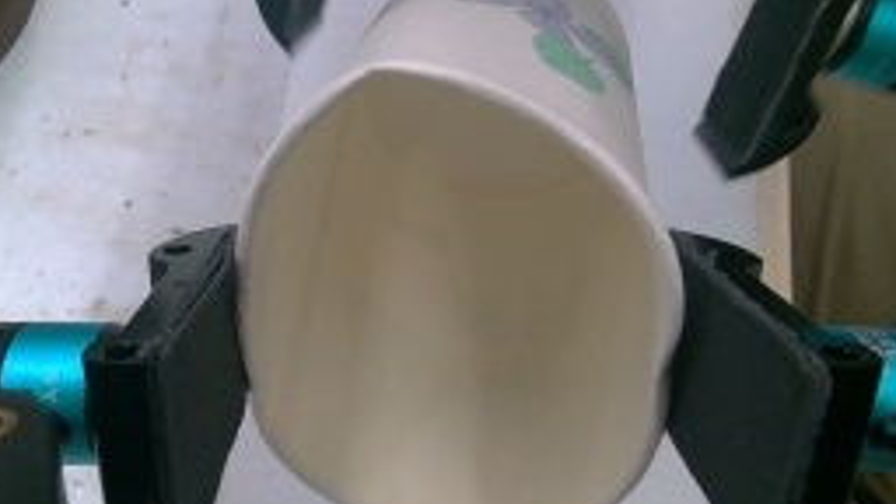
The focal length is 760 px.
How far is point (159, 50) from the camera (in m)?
0.237
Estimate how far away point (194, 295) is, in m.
0.085
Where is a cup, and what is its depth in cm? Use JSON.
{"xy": [519, 407], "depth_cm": 10.2}
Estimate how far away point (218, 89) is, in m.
0.233
